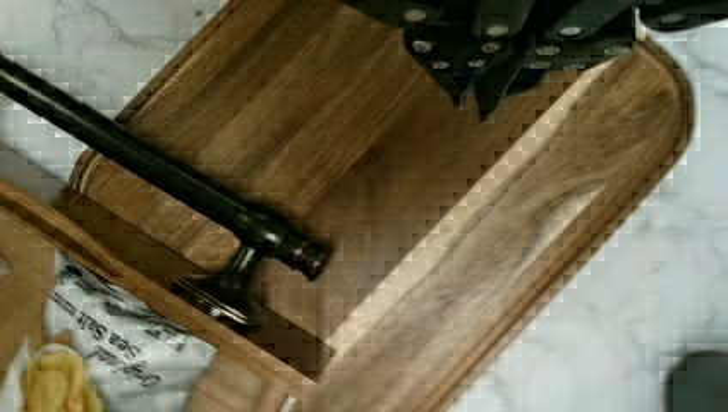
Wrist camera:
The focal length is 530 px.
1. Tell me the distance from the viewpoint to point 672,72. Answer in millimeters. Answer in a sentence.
From where the picture was taken, point 672,72 is about 370 mm away.
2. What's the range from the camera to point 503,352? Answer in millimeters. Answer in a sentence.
The z-distance from the camera to point 503,352 is 368 mm.
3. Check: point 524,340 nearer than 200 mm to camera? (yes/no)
no
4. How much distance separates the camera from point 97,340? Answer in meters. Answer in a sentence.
Point 97,340 lies at roughly 0.312 m from the camera.
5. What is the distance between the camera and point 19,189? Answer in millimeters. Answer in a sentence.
The distance from the camera to point 19,189 is 310 mm.
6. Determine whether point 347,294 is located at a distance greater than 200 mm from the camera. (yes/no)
yes
